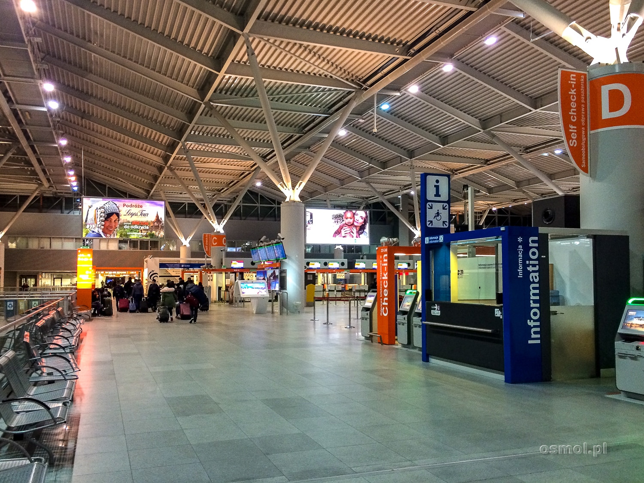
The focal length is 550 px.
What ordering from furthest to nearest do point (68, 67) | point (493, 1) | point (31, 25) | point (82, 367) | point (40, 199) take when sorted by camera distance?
1. point (40, 199)
2. point (68, 67)
3. point (31, 25)
4. point (493, 1)
5. point (82, 367)

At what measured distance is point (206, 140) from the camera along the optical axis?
25875 millimetres

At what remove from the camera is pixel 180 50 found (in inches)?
643

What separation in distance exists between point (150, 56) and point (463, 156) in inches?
692

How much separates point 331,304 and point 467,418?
25061mm

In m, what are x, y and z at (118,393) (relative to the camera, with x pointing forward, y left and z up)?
(6.96, 2.57, -1.93)

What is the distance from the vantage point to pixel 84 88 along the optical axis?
2214 cm

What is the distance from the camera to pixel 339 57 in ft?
56.5

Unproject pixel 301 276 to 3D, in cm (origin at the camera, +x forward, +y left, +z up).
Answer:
(2366, 90, -150)

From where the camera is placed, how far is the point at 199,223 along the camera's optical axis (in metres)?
42.7

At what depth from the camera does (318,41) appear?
15.2m

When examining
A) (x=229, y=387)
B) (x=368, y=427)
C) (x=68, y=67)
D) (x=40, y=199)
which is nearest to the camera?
(x=368, y=427)

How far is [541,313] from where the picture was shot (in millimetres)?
7809

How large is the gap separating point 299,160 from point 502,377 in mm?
25389

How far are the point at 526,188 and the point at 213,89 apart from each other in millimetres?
23262

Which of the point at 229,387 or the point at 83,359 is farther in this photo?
the point at 83,359

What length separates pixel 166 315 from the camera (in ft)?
59.9

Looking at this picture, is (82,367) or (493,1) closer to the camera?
(82,367)

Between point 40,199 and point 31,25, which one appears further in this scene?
point 40,199

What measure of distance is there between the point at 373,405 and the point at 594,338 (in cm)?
387

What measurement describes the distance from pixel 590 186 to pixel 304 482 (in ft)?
23.0

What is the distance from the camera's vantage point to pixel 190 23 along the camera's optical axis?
15320 mm

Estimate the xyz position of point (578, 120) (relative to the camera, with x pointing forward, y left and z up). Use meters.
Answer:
(8.57, -4.00, 1.88)
